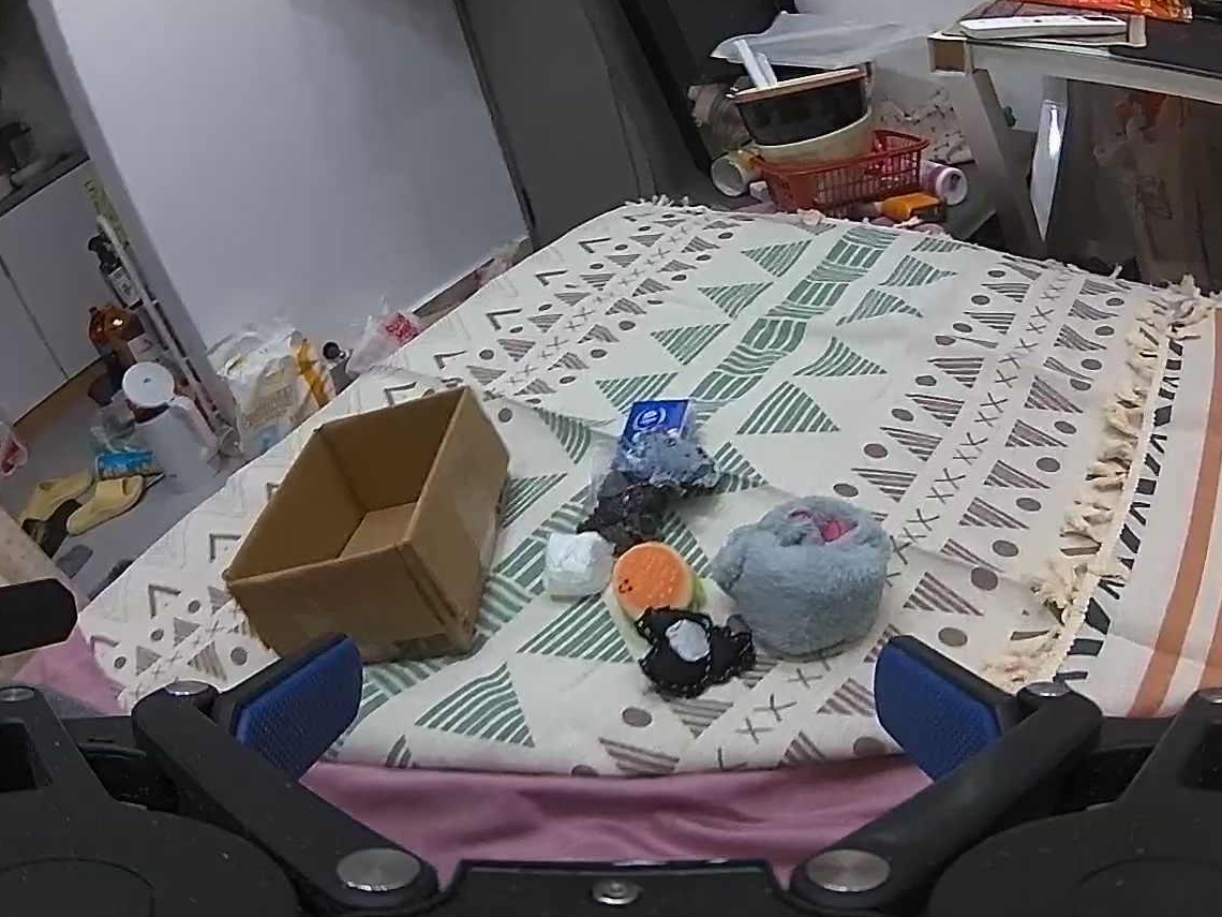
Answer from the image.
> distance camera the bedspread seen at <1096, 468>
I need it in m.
Around 0.487 meters.
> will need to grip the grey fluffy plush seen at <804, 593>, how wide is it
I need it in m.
Around 0.095 meters.
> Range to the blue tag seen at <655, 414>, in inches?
Around 23.8 inches.
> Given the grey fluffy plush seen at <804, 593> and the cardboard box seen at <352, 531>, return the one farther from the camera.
The cardboard box.
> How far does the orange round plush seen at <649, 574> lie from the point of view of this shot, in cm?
Around 48.9 centimeters.
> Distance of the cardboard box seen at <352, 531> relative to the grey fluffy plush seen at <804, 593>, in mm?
Around 414 millimeters.
